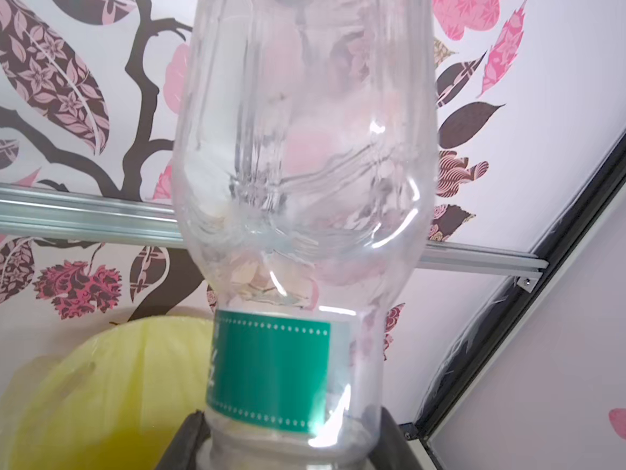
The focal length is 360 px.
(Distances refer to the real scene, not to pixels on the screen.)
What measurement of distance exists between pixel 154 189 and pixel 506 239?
567mm

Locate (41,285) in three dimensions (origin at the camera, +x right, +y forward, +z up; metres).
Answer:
(-0.289, 0.356, -0.049)

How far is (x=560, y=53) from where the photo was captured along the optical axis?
1.522ft

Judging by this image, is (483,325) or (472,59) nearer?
(472,59)

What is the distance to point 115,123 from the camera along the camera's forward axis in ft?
1.00

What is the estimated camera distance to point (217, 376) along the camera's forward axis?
74 millimetres

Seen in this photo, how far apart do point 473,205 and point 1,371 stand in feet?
2.13

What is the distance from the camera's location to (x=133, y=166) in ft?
1.08

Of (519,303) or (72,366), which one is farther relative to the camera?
(519,303)

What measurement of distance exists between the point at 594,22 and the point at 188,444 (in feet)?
1.96

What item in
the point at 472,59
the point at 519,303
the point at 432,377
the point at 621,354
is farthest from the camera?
the point at 432,377

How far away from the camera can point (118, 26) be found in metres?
0.27

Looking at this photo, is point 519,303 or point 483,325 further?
point 483,325

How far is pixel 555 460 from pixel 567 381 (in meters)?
0.13

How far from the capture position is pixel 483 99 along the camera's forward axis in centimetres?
45.5

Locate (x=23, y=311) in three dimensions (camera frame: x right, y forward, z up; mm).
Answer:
(-314, 363, -77)

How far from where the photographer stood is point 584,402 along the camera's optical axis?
0.63 meters

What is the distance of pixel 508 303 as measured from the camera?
0.73m

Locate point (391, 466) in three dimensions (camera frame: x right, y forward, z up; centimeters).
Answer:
(1.4, 7.0, -4.0)

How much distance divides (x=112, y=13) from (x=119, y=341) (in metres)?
0.29

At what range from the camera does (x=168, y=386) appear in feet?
1.44

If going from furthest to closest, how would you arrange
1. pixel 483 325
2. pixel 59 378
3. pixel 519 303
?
pixel 483 325 > pixel 519 303 > pixel 59 378

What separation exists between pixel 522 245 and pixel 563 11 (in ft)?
1.17
